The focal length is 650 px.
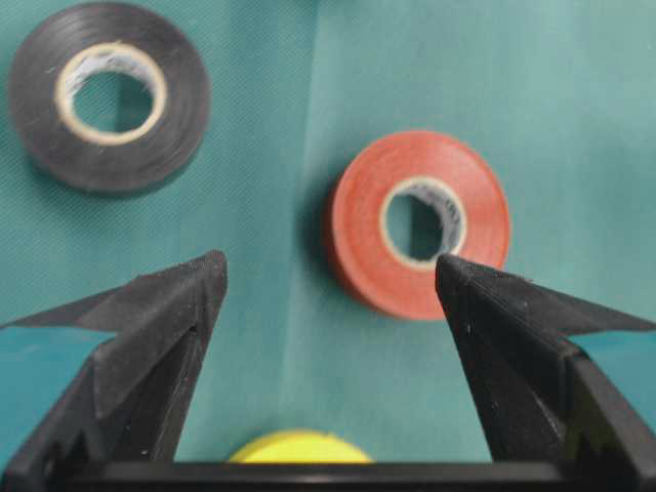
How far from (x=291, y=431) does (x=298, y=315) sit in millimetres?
44

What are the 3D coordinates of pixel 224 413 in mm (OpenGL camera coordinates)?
(-34, -64, -243)

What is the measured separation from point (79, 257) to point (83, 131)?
0.150ft

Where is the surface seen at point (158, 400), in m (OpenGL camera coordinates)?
(-0.032, -0.032, -0.133)

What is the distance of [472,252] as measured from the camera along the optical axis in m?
0.259

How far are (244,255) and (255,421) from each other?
2.48 inches

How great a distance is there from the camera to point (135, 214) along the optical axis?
0.245 metres

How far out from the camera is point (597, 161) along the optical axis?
0.301 m

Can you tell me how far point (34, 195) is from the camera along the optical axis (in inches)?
9.33

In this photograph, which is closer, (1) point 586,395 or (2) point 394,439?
(1) point 586,395

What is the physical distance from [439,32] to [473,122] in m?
0.043

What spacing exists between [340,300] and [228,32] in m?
0.118

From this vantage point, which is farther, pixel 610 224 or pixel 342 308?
pixel 610 224

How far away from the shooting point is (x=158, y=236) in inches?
9.69

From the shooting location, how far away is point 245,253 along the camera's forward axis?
25.4 cm

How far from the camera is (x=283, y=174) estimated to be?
0.861 ft

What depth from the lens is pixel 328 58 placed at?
275 millimetres

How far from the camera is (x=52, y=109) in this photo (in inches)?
8.93

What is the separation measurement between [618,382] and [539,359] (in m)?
0.020

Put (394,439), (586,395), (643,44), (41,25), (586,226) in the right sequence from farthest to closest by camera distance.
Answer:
(643,44), (586,226), (394,439), (41,25), (586,395)

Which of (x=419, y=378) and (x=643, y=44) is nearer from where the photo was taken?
(x=419, y=378)

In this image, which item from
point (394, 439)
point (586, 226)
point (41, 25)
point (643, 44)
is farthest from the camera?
point (643, 44)

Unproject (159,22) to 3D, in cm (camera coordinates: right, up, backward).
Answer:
(-5.8, 8.1, -24.0)
